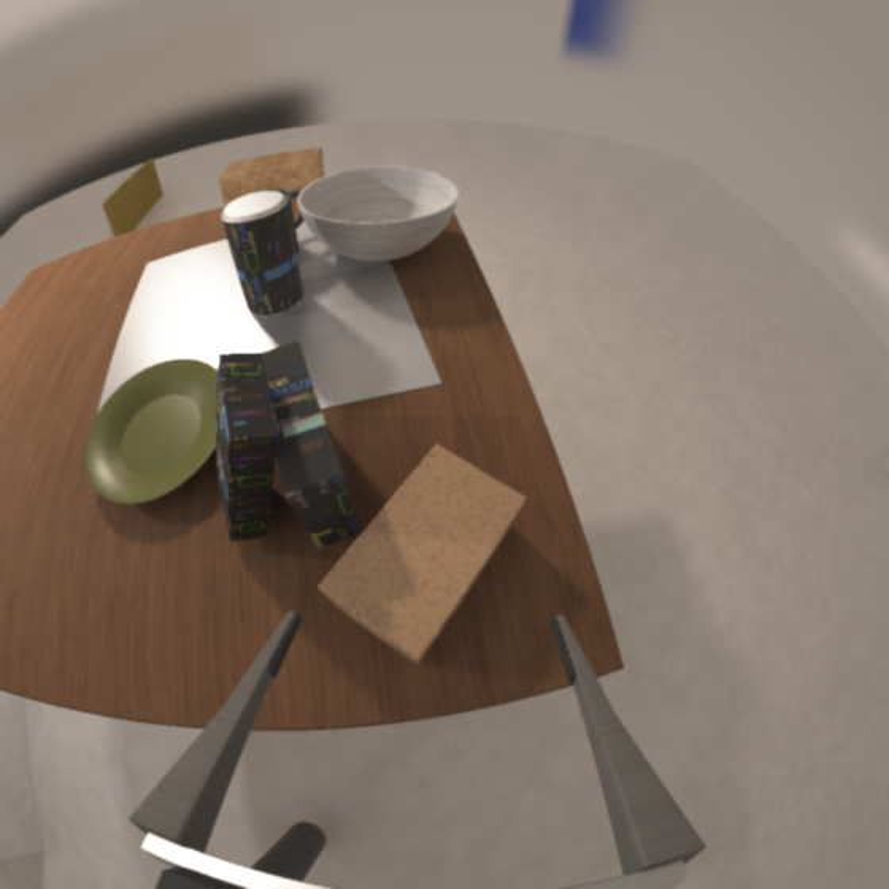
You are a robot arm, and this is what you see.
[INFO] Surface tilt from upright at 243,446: 1°
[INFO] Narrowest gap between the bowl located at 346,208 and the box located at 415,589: 9.8 inches
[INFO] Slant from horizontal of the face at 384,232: 77°
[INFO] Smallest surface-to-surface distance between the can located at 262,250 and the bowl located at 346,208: 1.2 inches
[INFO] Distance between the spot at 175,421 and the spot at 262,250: 6.9 inches
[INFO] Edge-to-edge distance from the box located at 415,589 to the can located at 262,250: 9.7 inches
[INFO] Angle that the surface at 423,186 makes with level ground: 72°
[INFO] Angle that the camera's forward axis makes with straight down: 34°
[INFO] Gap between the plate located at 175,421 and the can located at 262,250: 3.4 inches
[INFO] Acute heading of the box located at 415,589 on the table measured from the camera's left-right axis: 56°
